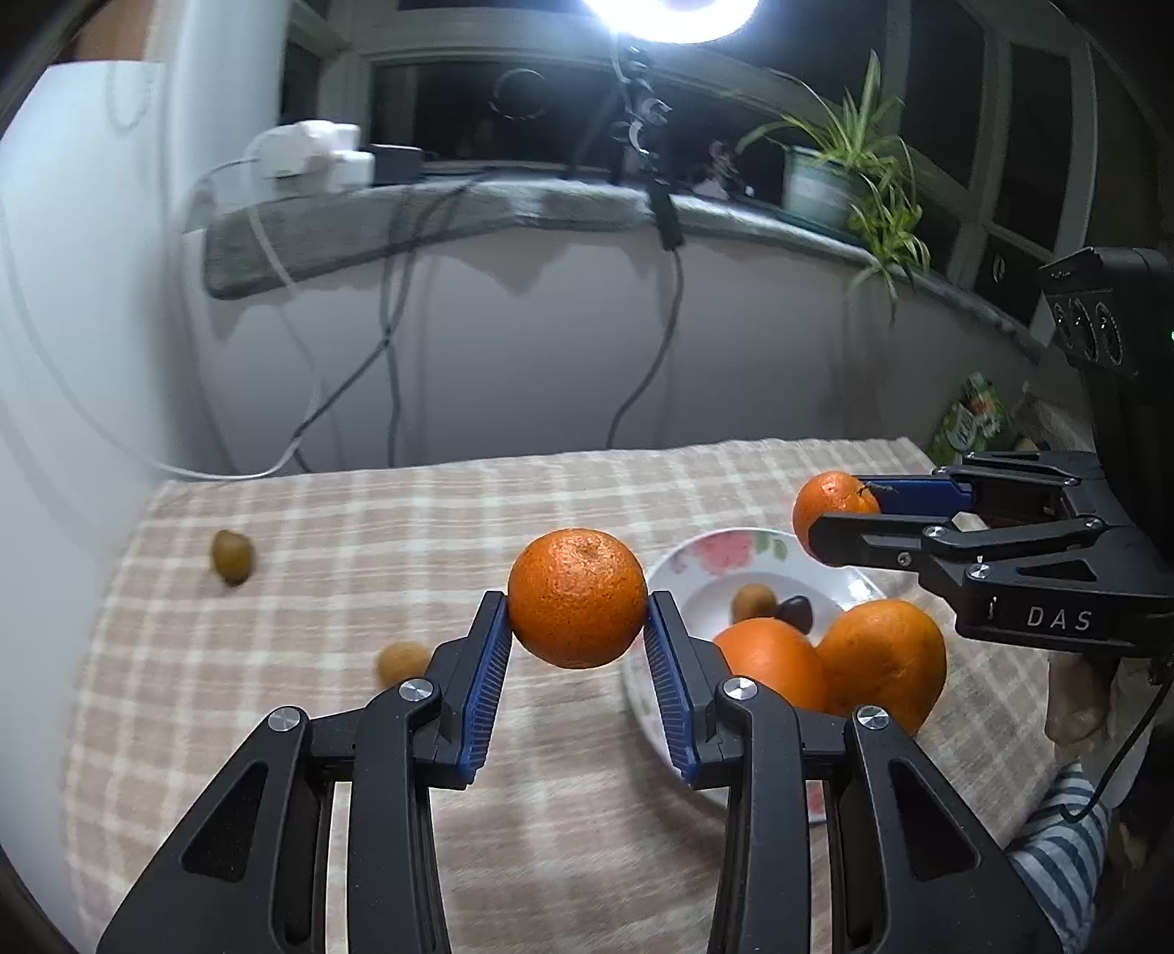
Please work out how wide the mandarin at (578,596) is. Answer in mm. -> 35
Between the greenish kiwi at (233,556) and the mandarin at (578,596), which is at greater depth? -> greenish kiwi
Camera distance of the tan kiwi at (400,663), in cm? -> 18.9
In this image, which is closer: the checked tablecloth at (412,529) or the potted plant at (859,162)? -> checked tablecloth
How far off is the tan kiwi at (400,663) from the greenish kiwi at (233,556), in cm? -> 13.7
